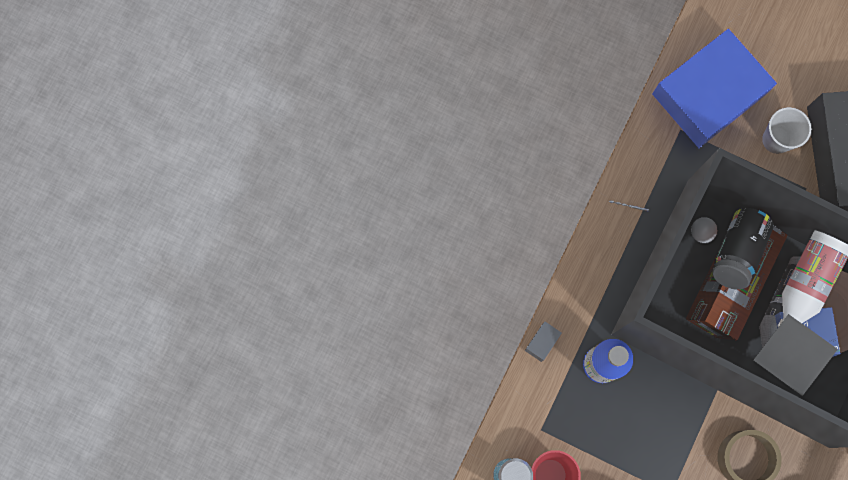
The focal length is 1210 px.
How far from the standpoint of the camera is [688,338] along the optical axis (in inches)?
79.45

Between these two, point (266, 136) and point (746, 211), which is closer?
point (746, 211)

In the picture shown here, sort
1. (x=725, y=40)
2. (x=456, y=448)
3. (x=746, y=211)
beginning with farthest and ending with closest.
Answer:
(x=456, y=448)
(x=725, y=40)
(x=746, y=211)

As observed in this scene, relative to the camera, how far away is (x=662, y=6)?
2.99 m

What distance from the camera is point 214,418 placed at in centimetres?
280.6

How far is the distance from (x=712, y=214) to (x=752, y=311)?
0.578 feet

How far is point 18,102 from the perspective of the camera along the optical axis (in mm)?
2938

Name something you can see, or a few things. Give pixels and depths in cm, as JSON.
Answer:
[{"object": "tile", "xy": [795, 354], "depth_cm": 185.4}, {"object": "bottle", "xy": [608, 361], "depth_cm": 186.2}]

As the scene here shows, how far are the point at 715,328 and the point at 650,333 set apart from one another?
17.2 cm

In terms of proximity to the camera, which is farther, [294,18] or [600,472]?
[294,18]

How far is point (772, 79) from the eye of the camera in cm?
203.6

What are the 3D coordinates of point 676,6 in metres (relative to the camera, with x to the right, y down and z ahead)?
(0.624, -0.577, 2.991)

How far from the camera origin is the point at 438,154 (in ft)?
9.58

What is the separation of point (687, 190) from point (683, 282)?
0.16 m

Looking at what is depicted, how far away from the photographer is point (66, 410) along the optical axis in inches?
110.52

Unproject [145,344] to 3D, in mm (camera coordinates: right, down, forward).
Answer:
(-653, 245, 2835)

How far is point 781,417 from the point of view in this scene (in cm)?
194.7

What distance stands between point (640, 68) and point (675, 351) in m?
1.25
